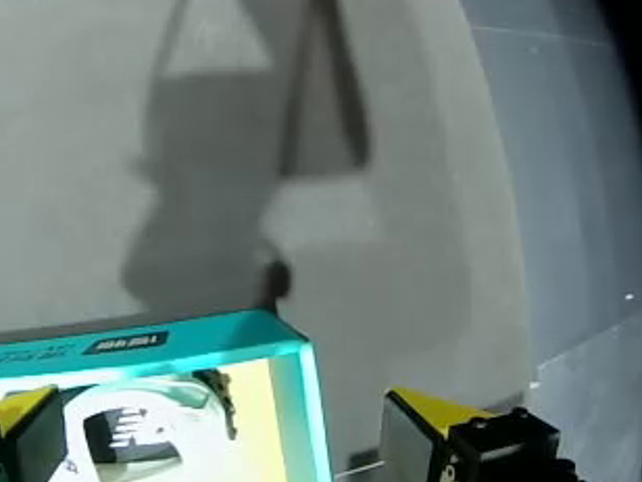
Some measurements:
(1) Find the depth of the shoe at (136, 426). Tell me briefly.
Solution: Around 11.4 inches.
(2) Estimate the distance from the camera to point (90, 142). Tell me briefly.
Solution: Around 13.1 inches.
(3) Range to point (184, 432)? Tell me briefly.
Solution: About 10.3 inches from the camera.
